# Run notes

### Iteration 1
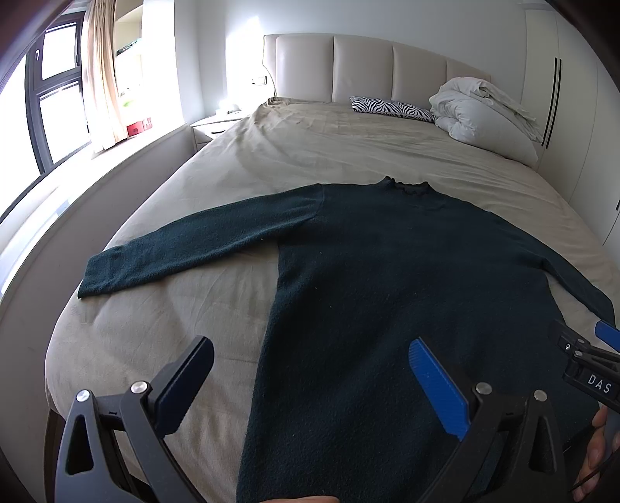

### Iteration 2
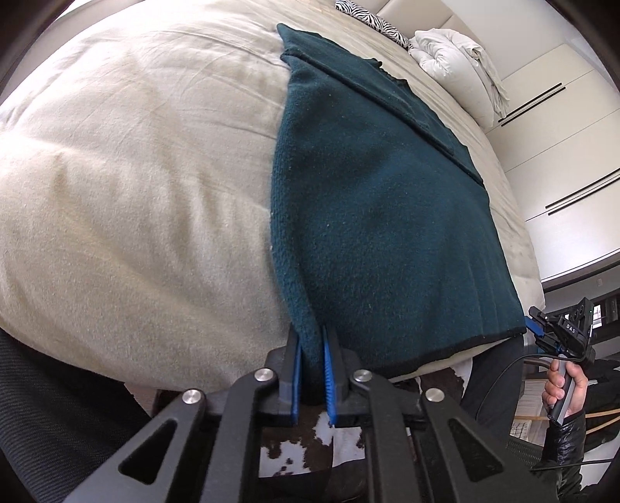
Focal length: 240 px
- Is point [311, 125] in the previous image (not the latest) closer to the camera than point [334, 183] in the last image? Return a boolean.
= False
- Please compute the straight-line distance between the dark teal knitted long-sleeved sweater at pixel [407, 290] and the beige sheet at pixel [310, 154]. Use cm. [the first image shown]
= 52.2
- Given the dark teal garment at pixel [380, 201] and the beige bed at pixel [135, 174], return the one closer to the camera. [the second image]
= beige bed
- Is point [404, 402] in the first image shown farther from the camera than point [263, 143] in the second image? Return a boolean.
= True
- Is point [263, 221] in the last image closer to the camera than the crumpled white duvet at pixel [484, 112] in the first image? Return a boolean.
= True
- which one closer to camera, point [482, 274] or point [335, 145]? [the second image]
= point [335, 145]
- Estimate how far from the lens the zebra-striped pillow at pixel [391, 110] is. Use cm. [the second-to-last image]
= 136.1
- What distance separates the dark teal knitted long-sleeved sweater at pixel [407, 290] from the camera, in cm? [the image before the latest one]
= 28.1
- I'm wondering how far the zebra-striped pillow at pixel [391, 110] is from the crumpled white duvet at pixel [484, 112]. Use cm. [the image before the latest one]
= 71.1
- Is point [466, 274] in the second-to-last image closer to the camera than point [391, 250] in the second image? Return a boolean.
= False
